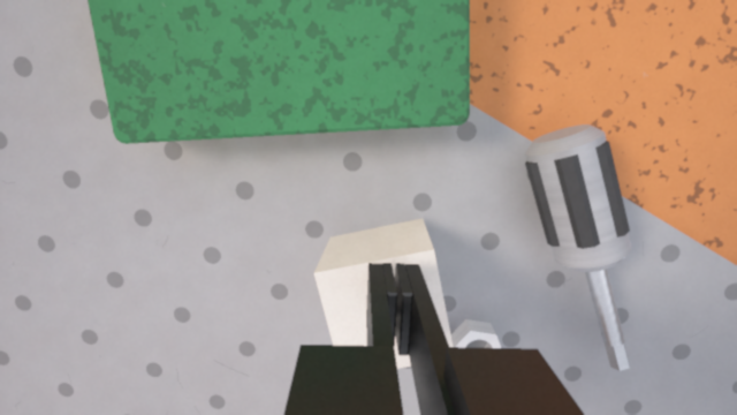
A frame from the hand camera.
**whether the nut at (475, 332) is farther from the viewer than the block at (351, 271)
1) No
2) Yes**
2)

**Out of pixel (270, 131) and pixel (473, 322), which one is the farther away?
1) pixel (473, 322)
2) pixel (270, 131)**
1)

**Estimate how far from the lens pixel (227, 121) is.
1) 11.1 centimetres
2) 16.8 centimetres**
1)

**how far apart the screwdriver at (584, 217) and the block at (351, 271)
1) 6.8 centimetres
2) 9.6 centimetres**
1)

